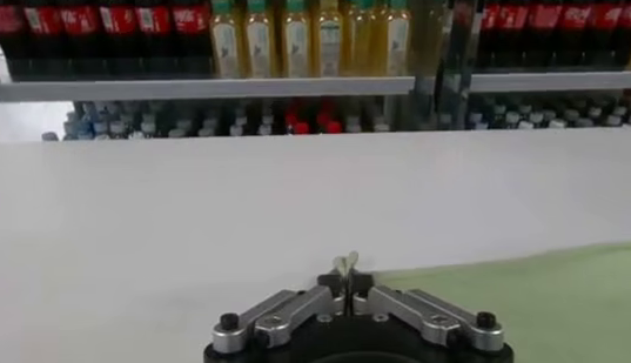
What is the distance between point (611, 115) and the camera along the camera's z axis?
1.04 metres

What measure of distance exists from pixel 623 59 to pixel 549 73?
201mm

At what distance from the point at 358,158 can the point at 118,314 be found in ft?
0.76

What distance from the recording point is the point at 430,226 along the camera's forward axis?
27.4 cm

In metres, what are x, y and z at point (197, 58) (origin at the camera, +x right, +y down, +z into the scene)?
(-0.247, -0.259, 0.819)

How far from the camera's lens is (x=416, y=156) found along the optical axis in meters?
0.36

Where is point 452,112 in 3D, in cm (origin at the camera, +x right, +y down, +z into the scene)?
(28.0, -14.1, 78.5)

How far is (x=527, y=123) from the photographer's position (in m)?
0.92

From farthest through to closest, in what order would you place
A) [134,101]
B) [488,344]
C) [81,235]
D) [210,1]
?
[134,101] > [210,1] > [81,235] > [488,344]

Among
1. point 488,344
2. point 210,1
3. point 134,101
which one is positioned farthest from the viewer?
point 134,101

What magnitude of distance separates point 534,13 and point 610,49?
0.22 m

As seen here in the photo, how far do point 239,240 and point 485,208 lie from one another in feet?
0.61

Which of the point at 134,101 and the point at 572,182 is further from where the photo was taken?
the point at 134,101

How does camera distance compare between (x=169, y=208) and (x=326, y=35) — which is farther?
(x=326, y=35)

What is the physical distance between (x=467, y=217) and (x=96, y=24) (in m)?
0.80

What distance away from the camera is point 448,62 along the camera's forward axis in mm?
747

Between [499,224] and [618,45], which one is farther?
[618,45]

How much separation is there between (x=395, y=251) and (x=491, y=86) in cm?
75.2

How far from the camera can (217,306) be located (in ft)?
0.70

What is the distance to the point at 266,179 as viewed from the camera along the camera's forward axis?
0.33 meters

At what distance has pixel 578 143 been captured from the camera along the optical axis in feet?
1.30

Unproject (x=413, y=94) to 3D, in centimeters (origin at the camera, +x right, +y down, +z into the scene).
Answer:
(22.0, -19.6, 87.3)

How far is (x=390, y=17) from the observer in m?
0.81
